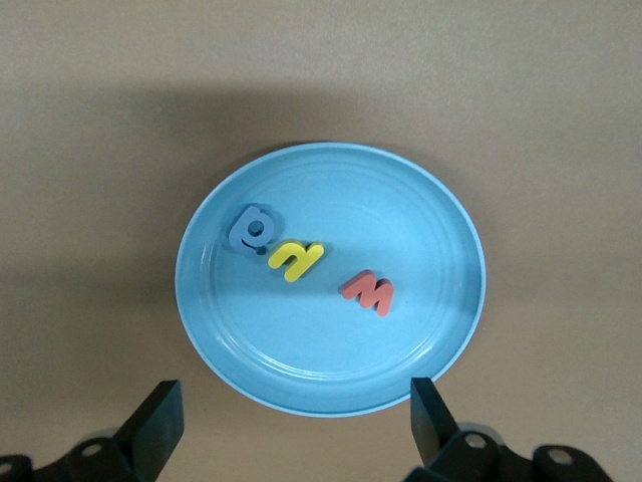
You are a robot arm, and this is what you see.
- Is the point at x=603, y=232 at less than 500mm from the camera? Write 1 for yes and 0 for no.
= 1
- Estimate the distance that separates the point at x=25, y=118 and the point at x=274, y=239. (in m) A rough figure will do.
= 0.16
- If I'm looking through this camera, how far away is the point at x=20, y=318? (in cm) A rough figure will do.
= 28
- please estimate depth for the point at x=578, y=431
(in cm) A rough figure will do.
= 32
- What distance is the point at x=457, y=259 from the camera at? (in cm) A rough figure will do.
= 25
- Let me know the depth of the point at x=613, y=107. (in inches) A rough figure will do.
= 9
